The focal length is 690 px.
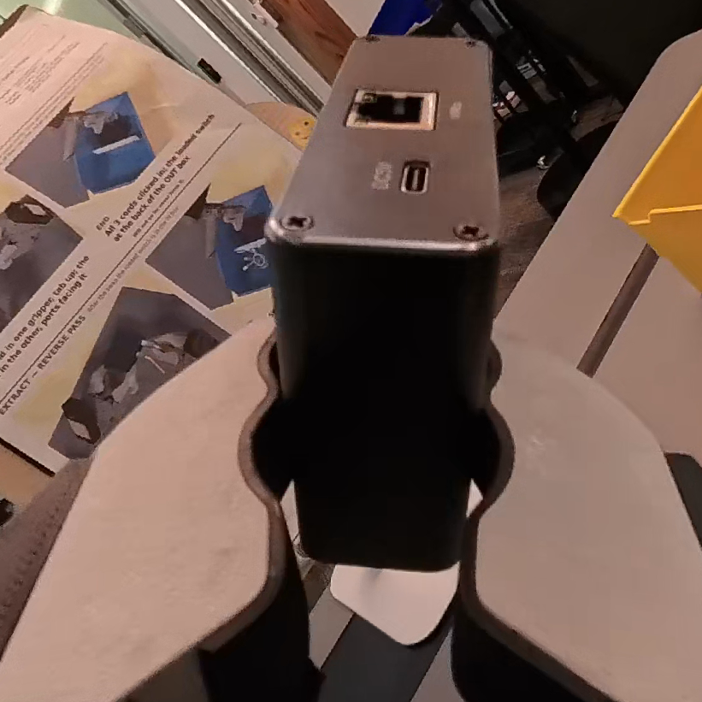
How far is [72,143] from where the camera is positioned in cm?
50.1

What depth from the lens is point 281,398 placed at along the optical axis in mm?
107

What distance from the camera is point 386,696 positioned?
1.655ft

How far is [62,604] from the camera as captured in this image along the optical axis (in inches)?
2.90

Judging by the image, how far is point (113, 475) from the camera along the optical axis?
0.299 ft

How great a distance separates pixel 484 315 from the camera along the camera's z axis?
88mm

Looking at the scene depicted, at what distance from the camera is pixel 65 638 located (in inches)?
2.77
